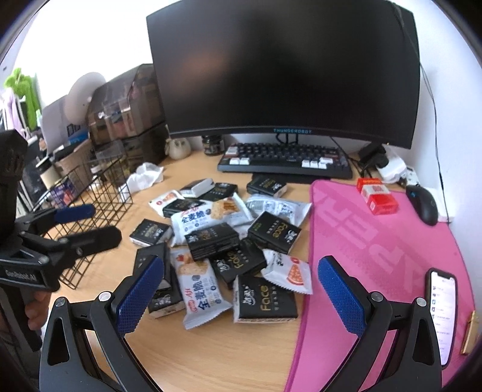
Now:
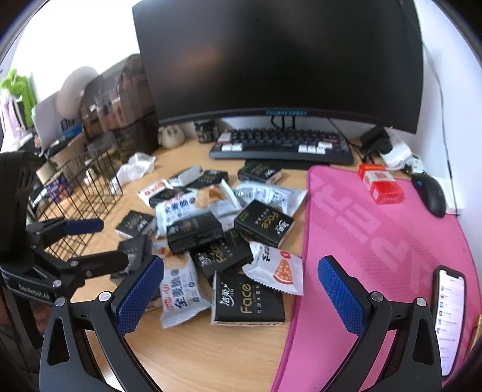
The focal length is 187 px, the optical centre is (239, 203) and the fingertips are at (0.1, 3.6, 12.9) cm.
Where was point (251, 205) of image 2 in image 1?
[262, 216]
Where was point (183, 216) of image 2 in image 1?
[200, 226]
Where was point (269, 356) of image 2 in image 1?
[285, 349]
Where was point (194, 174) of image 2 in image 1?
[206, 186]
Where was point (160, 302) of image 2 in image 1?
[183, 305]
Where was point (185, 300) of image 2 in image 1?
[208, 302]
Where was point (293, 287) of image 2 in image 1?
[303, 288]
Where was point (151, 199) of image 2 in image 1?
[164, 209]
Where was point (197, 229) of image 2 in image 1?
[216, 238]
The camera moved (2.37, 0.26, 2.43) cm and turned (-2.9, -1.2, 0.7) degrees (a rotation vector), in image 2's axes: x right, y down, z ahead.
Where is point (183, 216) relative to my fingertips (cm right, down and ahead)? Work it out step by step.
Same point in image 1: (200, 226)
Lens distortion: too large to triangulate
Depth by eye ≈ 23.1 cm
Right of the camera ≈ -7.3 cm
Down from the camera ≈ 1.7 cm
From the fingertips = (right, down, depth) - fingertips = (-7.3, 1.7, 23.1) - (0.1, 3.6, 12.9) = (-7.4, -1.9, 10.2) cm
Between the fingers? no
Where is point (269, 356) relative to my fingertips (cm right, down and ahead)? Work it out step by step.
Same point in image 1: (285, 349)
Lens distortion: significant, but it mostly cancels in the depth
With the camera's turn undone = (285, 349) rotated by (2.9, 1.2, -0.7) degrees = (289, 334)
Shift in y = 334 - 356 = -22 px
Pixels from centre = 334 - 203 = 131 px
Depth = (focal length × move down - pixels from centre × move ahead) / shift = (187 × 0.26 - 131 × 2.43) / (-22) = (48.62 - 318.33) / (-22) = -269.71 / (-22) = 12.3 cm
Right of the camera ≈ 2.7 cm
Down from the camera ≈ 13.7 cm
From the fingertips = (right, down, depth) - fingertips = (2.7, 13.7, 12.3) - (0.1, 3.6, 12.9) = (2.6, 10.1, -0.6) cm
Between the fingers? no
